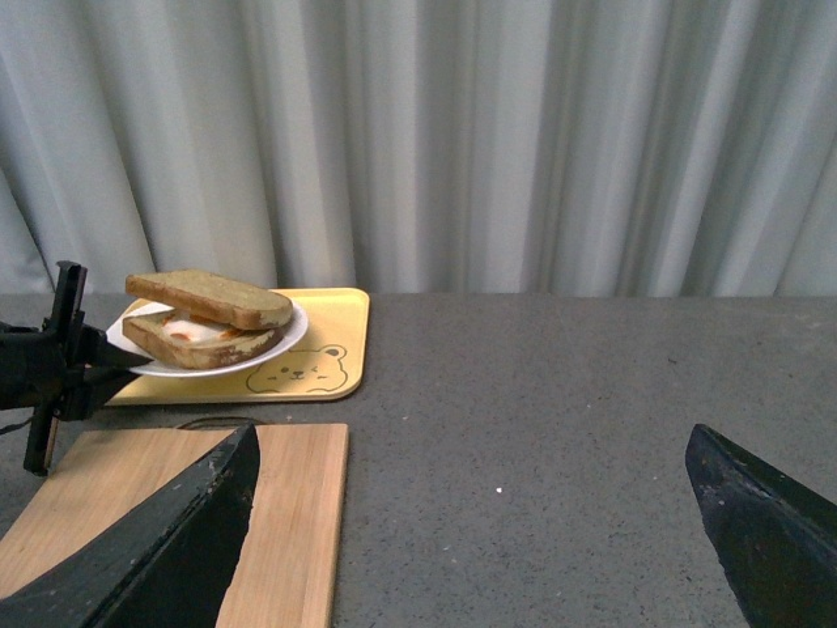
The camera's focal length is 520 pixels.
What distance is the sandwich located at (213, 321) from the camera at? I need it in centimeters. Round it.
51 cm.

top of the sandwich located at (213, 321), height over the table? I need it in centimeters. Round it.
11 cm.

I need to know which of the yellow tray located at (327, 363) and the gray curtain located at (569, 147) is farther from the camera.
The gray curtain.

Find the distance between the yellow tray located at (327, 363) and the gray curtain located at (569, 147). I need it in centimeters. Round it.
41 cm.

